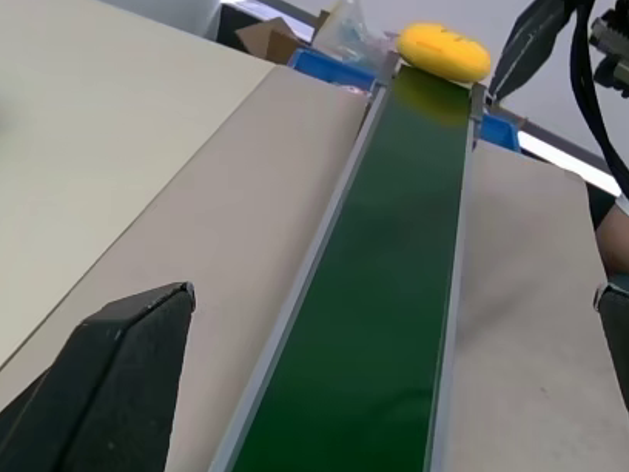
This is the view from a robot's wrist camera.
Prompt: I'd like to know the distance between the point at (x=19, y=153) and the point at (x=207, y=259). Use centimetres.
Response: 16.6

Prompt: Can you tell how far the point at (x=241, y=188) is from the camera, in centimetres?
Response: 49.8

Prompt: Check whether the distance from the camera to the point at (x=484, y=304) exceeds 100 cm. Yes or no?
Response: No

